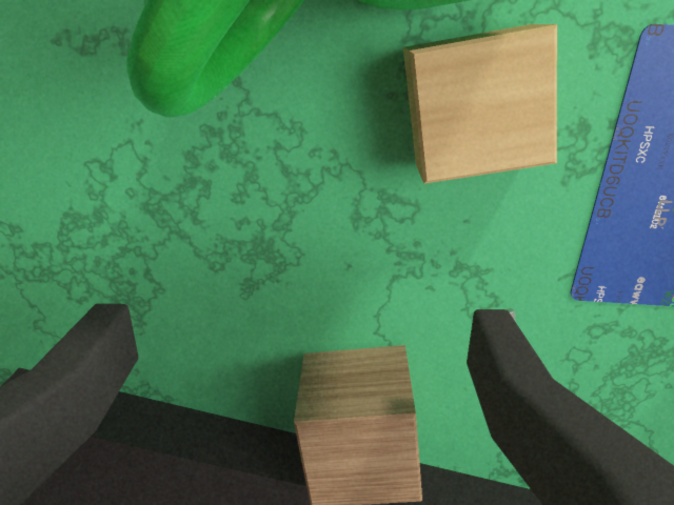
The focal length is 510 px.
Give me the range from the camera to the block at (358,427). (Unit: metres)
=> 0.154 m.
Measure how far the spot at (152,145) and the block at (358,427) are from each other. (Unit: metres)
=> 0.106 m.
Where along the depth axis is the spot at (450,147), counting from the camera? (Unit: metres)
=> 0.135 m.
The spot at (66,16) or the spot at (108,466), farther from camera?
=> The spot at (108,466).
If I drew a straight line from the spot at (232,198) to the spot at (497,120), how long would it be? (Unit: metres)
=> 0.083 m.
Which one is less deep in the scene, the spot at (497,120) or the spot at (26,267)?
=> The spot at (497,120).
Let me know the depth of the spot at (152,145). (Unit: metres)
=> 0.158 m.
